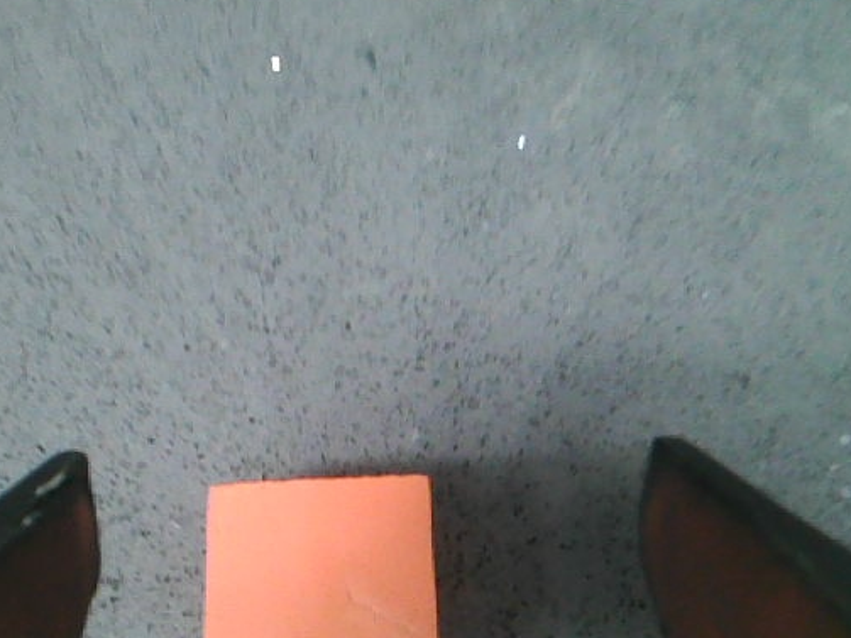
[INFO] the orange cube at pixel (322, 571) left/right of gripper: left
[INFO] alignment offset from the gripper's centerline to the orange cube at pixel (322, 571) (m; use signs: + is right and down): [-0.015, 0.074]
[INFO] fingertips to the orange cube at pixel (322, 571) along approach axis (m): 0.077
